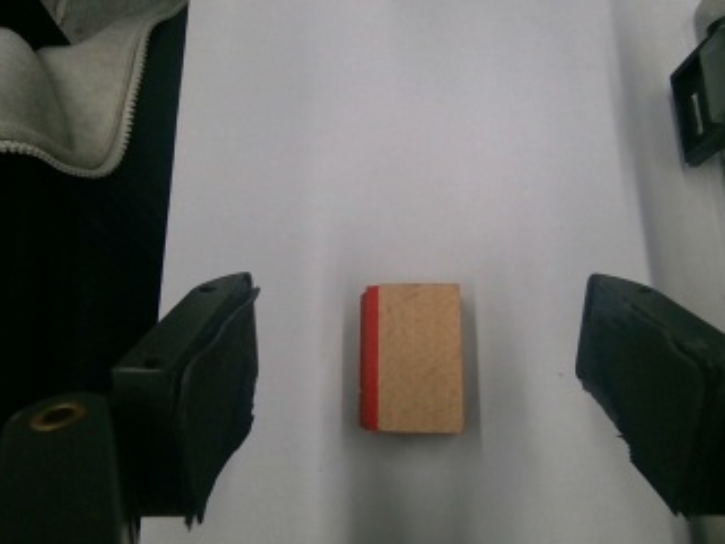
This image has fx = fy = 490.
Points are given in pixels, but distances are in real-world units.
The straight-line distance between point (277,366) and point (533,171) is 0.09 m.
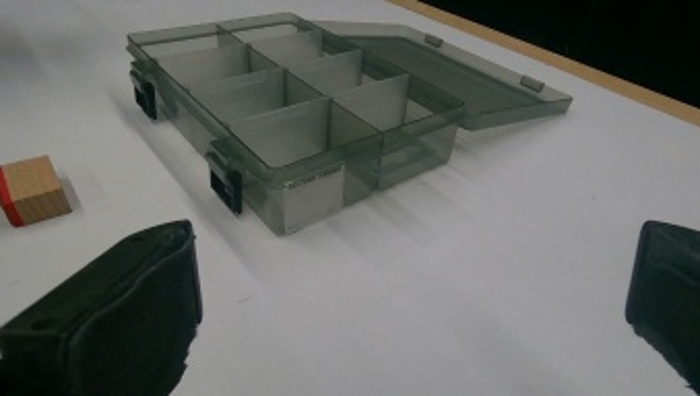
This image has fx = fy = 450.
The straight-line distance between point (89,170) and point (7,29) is 0.26 m.
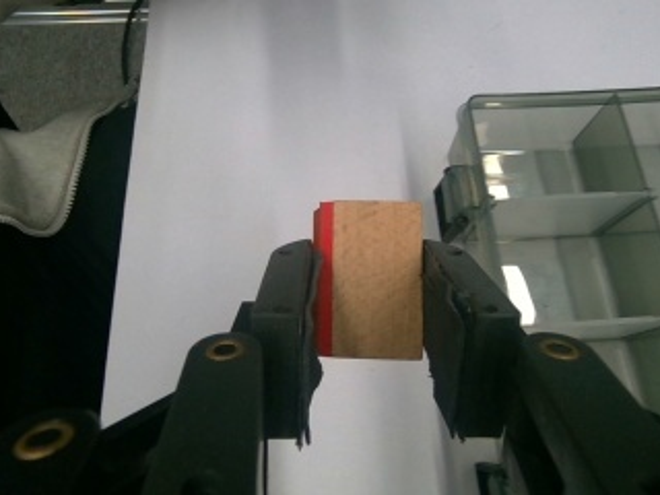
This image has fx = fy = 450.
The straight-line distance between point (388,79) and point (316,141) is 0.05 m.
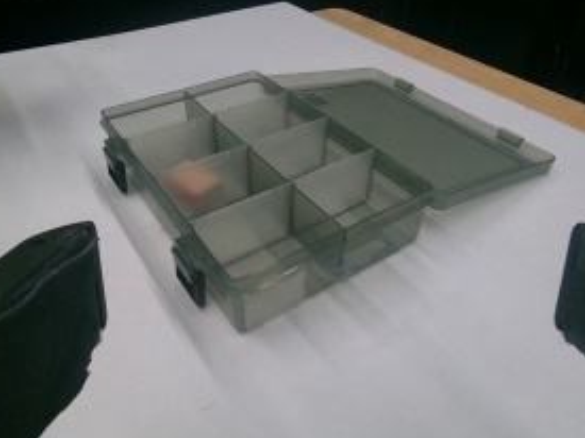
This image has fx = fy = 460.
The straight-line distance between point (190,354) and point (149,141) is 0.15 m.
